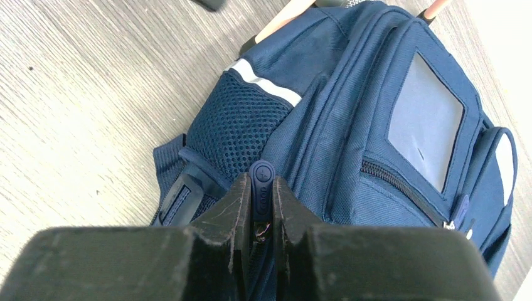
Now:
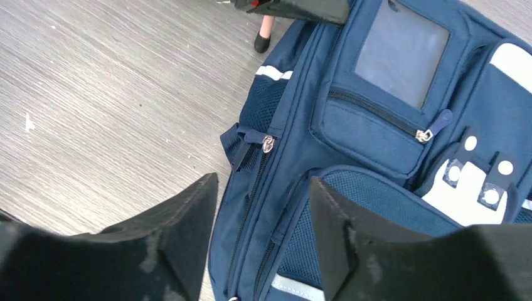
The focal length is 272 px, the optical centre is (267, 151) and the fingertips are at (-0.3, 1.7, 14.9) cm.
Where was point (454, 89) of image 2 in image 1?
[466, 172]
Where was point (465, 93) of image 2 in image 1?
[473, 178]
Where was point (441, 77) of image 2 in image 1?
[458, 157]
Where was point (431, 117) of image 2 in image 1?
[451, 204]
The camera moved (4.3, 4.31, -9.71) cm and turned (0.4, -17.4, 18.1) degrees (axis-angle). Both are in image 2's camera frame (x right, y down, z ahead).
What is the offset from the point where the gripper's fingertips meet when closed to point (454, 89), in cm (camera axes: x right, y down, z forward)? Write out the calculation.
Same point in image 1: (466, 172)
Lens distortion: small
Without the rotation = (466, 172) rotated by (-0.4, 17.4, -18.1) degrees = (630, 80)
Disparity in x = 630 - 454 = 176 px
Pixels from centre = 630 - 267 = 363 px
Depth = (focal length · move right - pixels from centre · move ahead) / disparity = (272 · 4.3 - 363 · (-9.71)) / 176 = (1169.6 - (-3524.73)) / 176 = 4694.33 / 176 = 26.7 cm
Right of the camera ≈ 18.6 cm
Down from the camera ≈ -6.2 cm
Offset = (right, down, depth) - fingertips = (18.6, -6.2, 26.7) - (-0.3, 1.7, 14.9) = (18.9, -7.9, 11.8) cm
Between the fingers? no
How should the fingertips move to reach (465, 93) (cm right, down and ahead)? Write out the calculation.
Same point in image 1: (473, 178)
Lens distortion: small
Without the rotation = (473, 178) rotated by (-0.4, 17.4, -18.1) degrees = (645, 84)
Disparity in x = 645 - 465 = 180 px
Pixels from centre = 645 - 267 = 378 px
Depth = (focal length · move right - pixels from centre · move ahead) / disparity = (272 · 4.3 - 378 · (-9.71)) / 180 = (1169.6 - (-3670.38)) / 180 = 4839.98 / 180 = 26.9 cm
Right of the camera ≈ 19.8 cm
Down from the camera ≈ -5.9 cm
Offset = (right, down, depth) - fingertips = (19.8, -5.9, 26.9) - (-0.3, 1.7, 14.9) = (20.1, -7.6, 12.0) cm
Between the fingers? no
